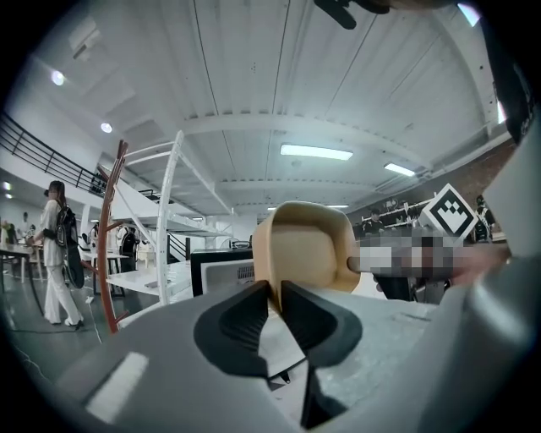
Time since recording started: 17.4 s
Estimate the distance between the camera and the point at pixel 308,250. ~0.5 ft
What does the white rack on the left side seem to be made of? It seems to be made of painted metal.
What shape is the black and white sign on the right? A diamond
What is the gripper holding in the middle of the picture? It is a tan, open box-like container with rounded corners.
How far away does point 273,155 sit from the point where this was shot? ~7.5 ft
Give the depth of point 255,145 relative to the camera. ~6.6 ft
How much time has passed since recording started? 17.4 seconds
